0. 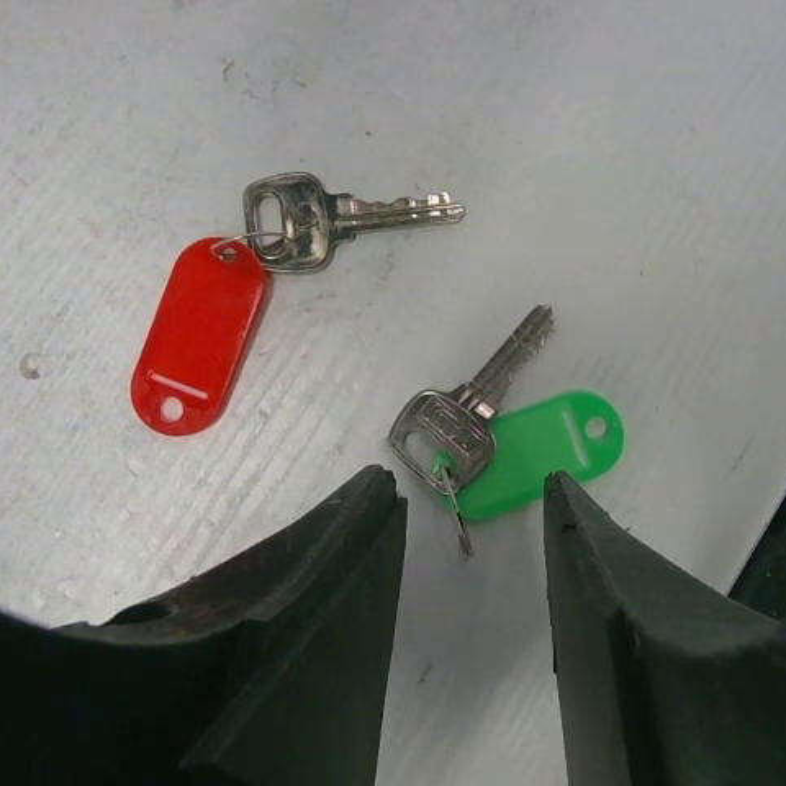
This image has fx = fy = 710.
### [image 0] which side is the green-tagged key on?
right

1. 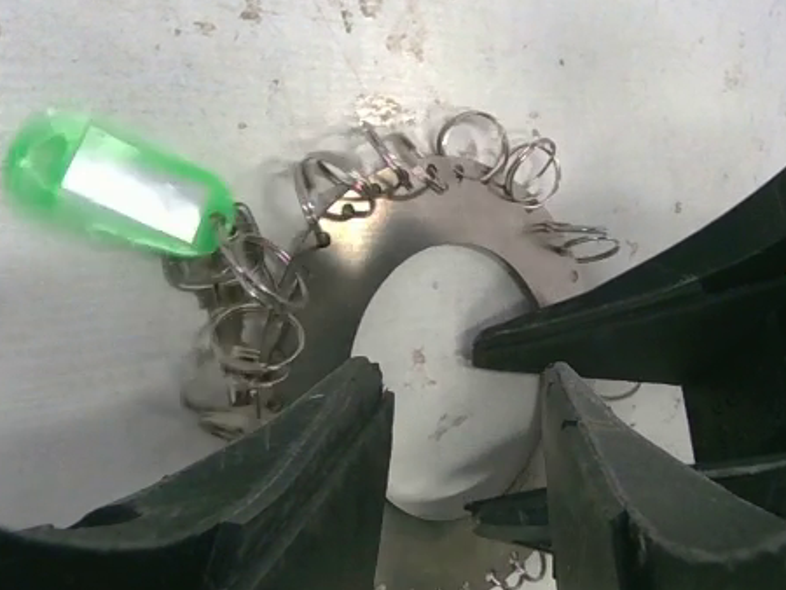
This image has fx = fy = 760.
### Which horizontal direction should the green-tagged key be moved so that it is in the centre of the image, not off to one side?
right

